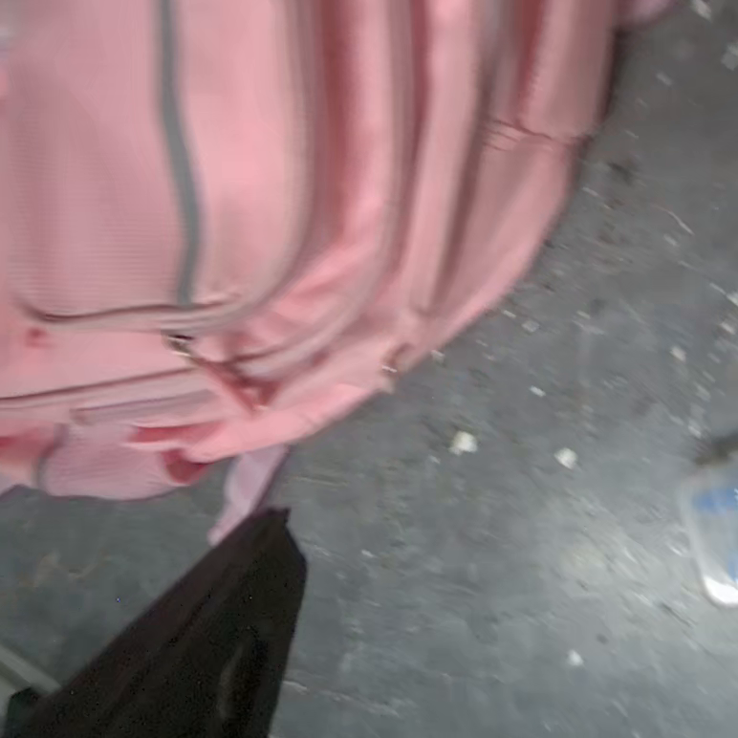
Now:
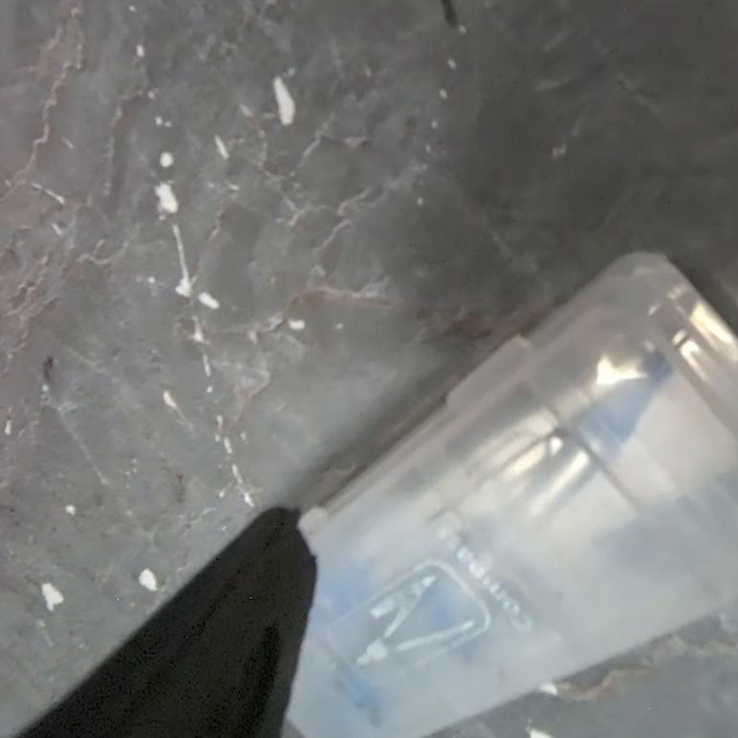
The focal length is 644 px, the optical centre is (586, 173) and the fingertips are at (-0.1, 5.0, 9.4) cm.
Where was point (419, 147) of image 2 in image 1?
out of view
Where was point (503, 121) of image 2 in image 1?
out of view
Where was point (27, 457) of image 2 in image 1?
[530, 348]
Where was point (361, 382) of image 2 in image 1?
out of view
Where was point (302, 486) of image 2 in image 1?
out of view
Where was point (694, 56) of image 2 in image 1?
out of view
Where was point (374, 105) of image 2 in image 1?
out of view
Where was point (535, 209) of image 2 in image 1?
out of view
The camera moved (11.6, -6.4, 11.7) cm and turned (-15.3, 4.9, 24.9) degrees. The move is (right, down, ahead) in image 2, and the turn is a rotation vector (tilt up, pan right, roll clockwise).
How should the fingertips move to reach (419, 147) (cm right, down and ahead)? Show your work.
In image 1: out of view, so can't triangulate
Depth ≈ 10.0 cm
Right of the camera = (x - centre x) · depth / focal length = (419 - 586) · 10.0 / 644 = -2.6 cm
Down from the camera = (y - centre y) · depth / focal length = (147 - 173) · 10.0 / 644 = -0.4 cm
Offset = (right, down, depth) - fingertips = (-2.6, -0.4, 10.0) - (-0.1, 5.0, 9.4) = (-2.5, -5.4, 0.6) cm
Between the fingers? no
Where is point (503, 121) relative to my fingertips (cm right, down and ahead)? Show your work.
In image 1: out of view, so can't triangulate
Depth ≈ 9.4 cm
Right of the camera = (x - centre x) · depth / focal length = (503 - 586) · 9.4 / 644 = -1.2 cm
Down from the camera = (y - centre y) · depth / focal length = (121 - 173) · 9.4 / 644 = -0.8 cm
Offset = (right, down, depth) - fingertips = (-1.2, -0.8, 9.4) - (-0.1, 5.0, 9.4) = (-1.1, -5.8, 0.0) cm
Between the fingers? no
